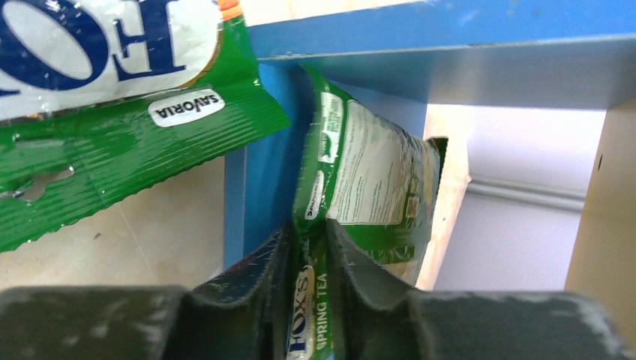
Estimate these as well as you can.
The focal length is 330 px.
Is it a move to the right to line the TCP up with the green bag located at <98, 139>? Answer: no
